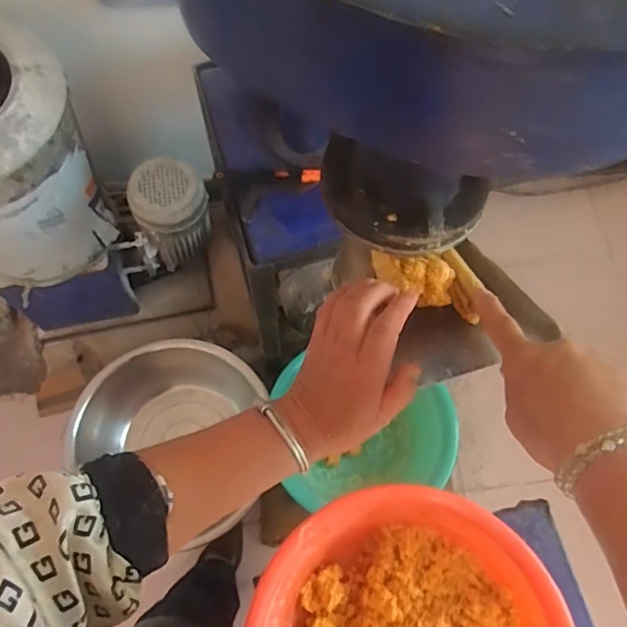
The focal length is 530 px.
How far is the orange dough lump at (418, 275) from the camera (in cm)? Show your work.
Endpoints: (373, 269), (455, 275)
Real size ≈ 7.0 cm
Size in pixels = √((455 − 373)² + (275 − 269)²) = 82 px
Depth = focal length × real size ÷ size in pixels = 530 × 7.0 ÷ 82 = 45.2 cm
